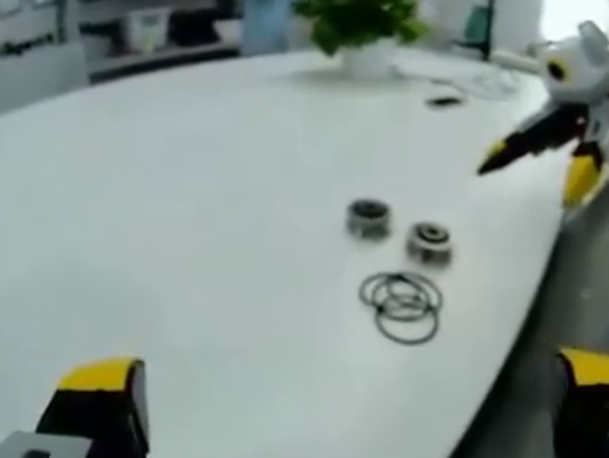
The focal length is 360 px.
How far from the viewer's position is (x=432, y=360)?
0.21 m

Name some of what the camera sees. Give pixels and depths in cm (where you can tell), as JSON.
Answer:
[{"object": "rings", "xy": [404, 300]}, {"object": "wheels", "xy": [368, 217], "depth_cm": 31.9}]

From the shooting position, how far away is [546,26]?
3554 mm

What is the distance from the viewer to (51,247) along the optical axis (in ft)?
0.95

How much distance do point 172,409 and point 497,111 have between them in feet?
2.85

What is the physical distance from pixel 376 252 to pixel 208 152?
29.0 centimetres

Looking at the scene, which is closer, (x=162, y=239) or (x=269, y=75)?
(x=162, y=239)

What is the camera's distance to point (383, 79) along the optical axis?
951 millimetres

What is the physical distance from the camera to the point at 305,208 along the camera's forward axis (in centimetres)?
36.1

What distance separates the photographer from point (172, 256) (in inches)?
11.52

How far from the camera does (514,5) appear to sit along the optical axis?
3.76m

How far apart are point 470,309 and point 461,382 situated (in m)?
0.07

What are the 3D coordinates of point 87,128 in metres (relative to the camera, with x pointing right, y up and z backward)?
(-0.417, 0.176, -0.580)

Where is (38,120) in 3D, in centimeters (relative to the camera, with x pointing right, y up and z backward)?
(-63.1, 22.9, -64.9)

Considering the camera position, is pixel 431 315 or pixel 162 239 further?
pixel 162 239

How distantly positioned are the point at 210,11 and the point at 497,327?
3.08 metres

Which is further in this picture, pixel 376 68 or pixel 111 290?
pixel 376 68

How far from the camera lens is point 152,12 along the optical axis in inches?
75.18
